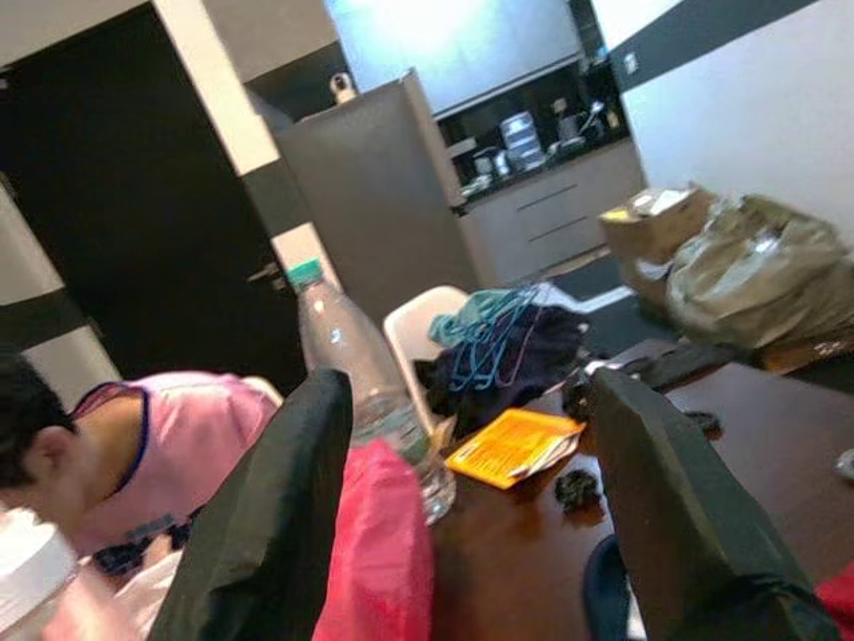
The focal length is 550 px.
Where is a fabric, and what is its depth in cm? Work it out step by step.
Location: (543, 339)
Opposite edges: (429, 404), (580, 328)
Apparent span = √((580 − 429)² + (404 − 328)²) = 169 px
Actual span ≈ 36.6 cm
Depth = focal length × actual span / apparent span = 550 × 36.6 / 169 = 119.1 cm
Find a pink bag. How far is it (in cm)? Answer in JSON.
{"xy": [380, 573], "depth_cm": 33.4}
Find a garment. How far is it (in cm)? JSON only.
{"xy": [203, 419], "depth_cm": 78.0}
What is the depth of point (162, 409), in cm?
75.4
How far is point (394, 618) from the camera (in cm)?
31.7
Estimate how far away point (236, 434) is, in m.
0.792
